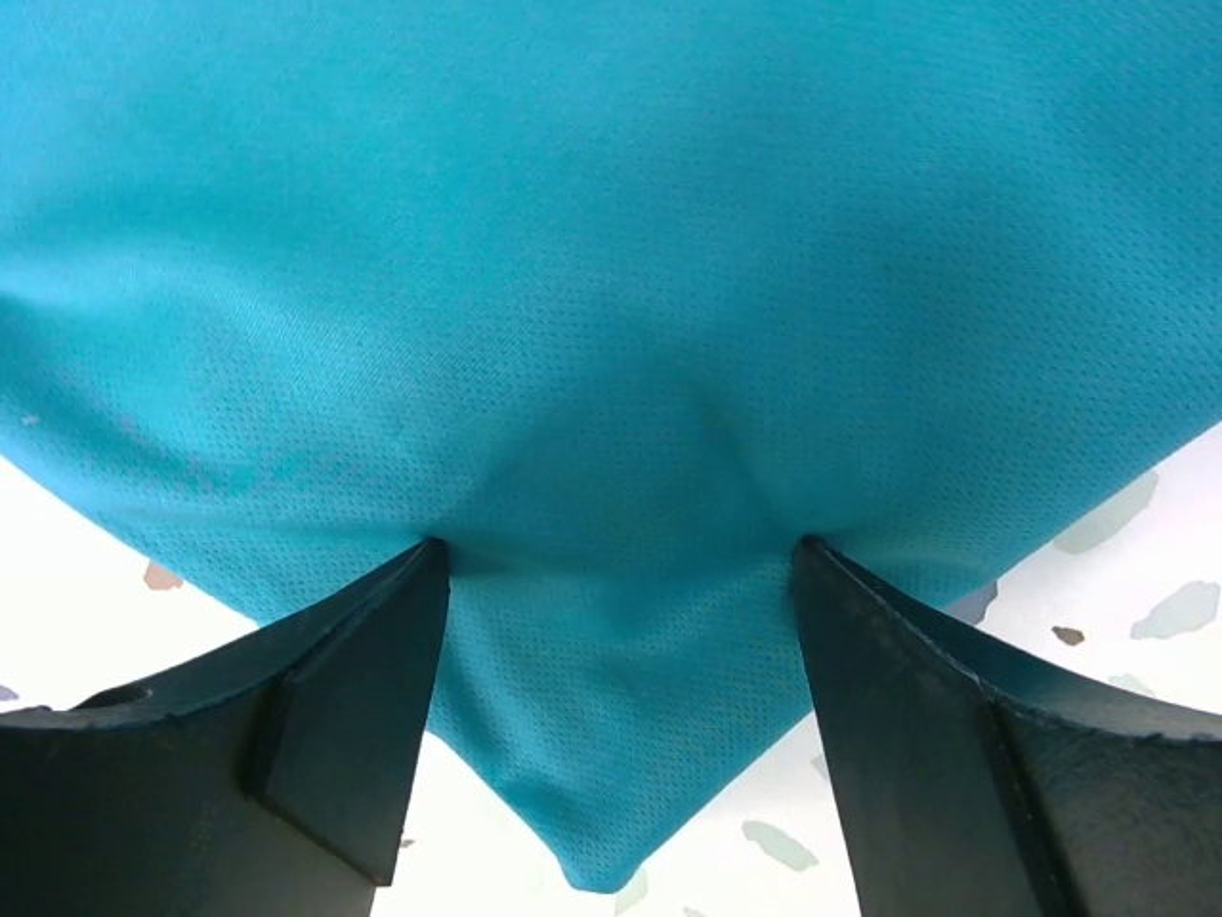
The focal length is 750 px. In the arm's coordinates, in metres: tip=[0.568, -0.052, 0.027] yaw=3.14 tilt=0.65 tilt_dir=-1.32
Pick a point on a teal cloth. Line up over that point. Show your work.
Teal cloth: at (613, 297)
Going straight down, the gripper lands at: (619, 560)
Offset right in the picture: about 0.000 m
Offset up in the picture: about 0.051 m
Picture right, in the arm's axes = (cos(yaw), sin(yaw)) = (cos(3.14), sin(3.14)) = (-1.000, 0.002)
Picture up, in the arm's axes = (-sin(yaw), cos(yaw)) = (-0.002, -1.000)
Move = offset right * picture right + offset up * picture up = 0.000 * (-1.000, 0.002) + 0.051 * (-0.002, -1.000) = (0.000, -0.051) m
Goal = tip + move = (0.568, -0.052) + (0.000, -0.051) = (0.568, -0.103) m
Length of the move = sqrt(0.000^2 + (-0.051)^2) = 0.051 m
Lined up before moving (within 0.02 m)? 0.051 >= 0.02, so no
